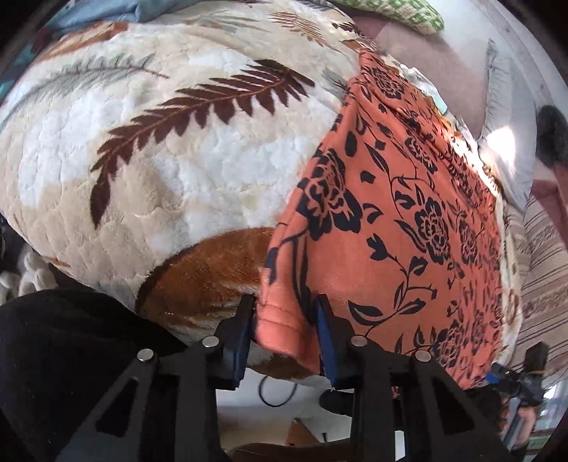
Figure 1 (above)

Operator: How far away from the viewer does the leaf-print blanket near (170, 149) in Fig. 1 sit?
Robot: The photo places the leaf-print blanket near (170, 149) in Fig. 1 at a depth of 4.3 in.
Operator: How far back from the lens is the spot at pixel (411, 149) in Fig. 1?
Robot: Relative to the camera, the spot at pixel (411, 149) in Fig. 1 sits at a depth of 8.2 in.
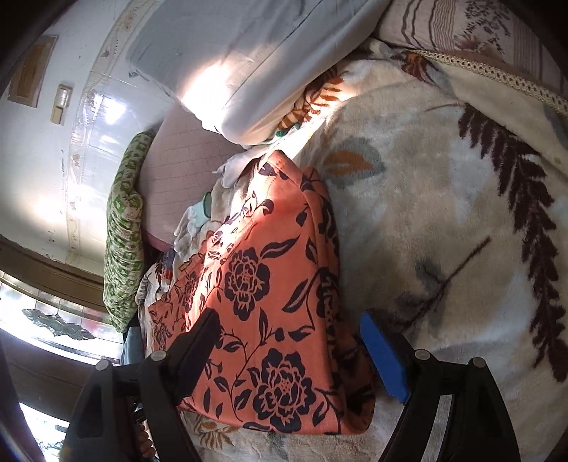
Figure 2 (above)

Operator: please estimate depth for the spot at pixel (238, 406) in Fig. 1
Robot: The depth at the spot at pixel (238, 406) in Fig. 1 is 17.6 in.
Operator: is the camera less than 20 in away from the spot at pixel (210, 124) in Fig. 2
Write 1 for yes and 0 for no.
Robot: 1
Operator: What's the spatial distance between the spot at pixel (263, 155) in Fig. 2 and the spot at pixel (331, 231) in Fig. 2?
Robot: The spot at pixel (331, 231) in Fig. 2 lies at a distance from the spot at pixel (263, 155) in Fig. 2 of about 8.3 in.
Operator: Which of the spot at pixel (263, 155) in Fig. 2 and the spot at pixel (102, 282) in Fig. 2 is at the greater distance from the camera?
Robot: For the spot at pixel (263, 155) in Fig. 2 versus the spot at pixel (102, 282) in Fig. 2, the deeper object is the spot at pixel (102, 282) in Fig. 2.
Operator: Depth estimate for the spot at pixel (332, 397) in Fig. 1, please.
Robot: The camera is separated from the spot at pixel (332, 397) in Fig. 1 by 19.1 in.
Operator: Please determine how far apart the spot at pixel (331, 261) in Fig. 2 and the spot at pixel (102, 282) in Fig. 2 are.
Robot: The distance from the spot at pixel (331, 261) in Fig. 2 to the spot at pixel (102, 282) in Fig. 2 is 62.0 in.
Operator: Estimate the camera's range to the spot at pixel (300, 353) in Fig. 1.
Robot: The photo places the spot at pixel (300, 353) in Fig. 1 at a depth of 3.7 in.
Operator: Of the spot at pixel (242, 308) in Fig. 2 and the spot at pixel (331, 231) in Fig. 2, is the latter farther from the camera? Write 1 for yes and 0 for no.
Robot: 0
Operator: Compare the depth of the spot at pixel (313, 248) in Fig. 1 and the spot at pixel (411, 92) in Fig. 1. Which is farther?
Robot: Of the pair the spot at pixel (313, 248) in Fig. 1 and the spot at pixel (411, 92) in Fig. 1, the one farther out is the spot at pixel (411, 92) in Fig. 1.
